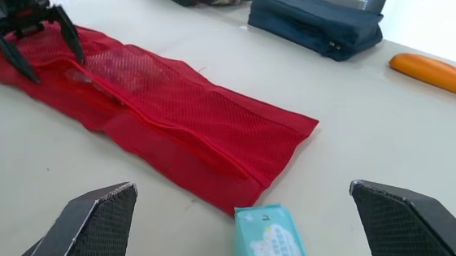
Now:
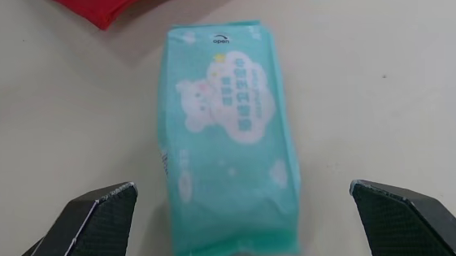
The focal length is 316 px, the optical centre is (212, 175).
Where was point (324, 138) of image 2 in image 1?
out of view
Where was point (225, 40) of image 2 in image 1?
[268, 218]
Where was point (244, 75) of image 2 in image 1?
[282, 237]
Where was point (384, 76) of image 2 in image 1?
[350, 227]
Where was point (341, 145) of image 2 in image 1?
out of view
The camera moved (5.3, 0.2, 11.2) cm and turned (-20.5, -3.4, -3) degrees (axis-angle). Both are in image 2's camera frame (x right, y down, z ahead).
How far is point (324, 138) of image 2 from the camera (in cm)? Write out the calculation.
Match in image 1: out of view, so can't triangulate
Depth by eye ≈ 12.6 cm
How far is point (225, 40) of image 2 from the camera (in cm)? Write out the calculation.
Match in image 1: (268, 218)
Lens distortion: small
Without the rotation = (268, 218) rotated by (20.5, 3.4, 3) degrees = (289, 107)
Shift in y = 107 − 40 = 67 px
Pixels from centre = 107 − 175 = -68 px
Depth = (focal length × move down − pixels from centre × move ahead) ÷ shift = (316 × 0.2 − (-68) × 11.2) ÷ 67 = (63.2 − (-761.6)) ÷ 67 = 824.8 ÷ 67 = 12.3 cm
